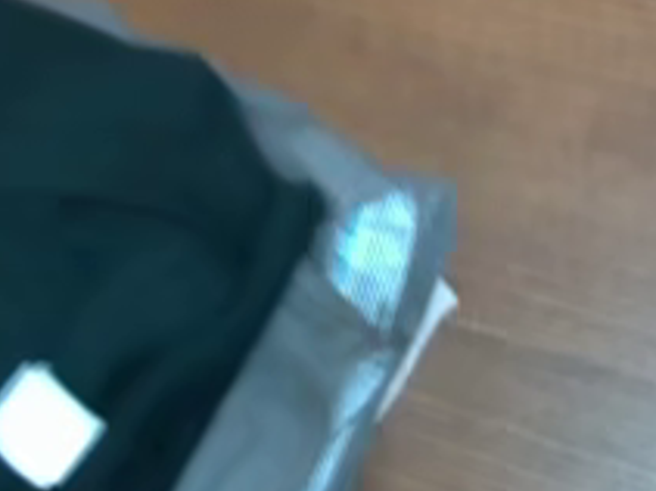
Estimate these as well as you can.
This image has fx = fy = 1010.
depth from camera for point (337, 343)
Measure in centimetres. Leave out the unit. 31.8
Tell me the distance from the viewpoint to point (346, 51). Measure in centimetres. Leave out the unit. 45.4
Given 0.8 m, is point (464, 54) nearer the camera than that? Yes
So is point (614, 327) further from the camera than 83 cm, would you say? No
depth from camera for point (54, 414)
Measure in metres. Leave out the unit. 0.321
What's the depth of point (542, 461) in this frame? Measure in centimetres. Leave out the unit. 38.7
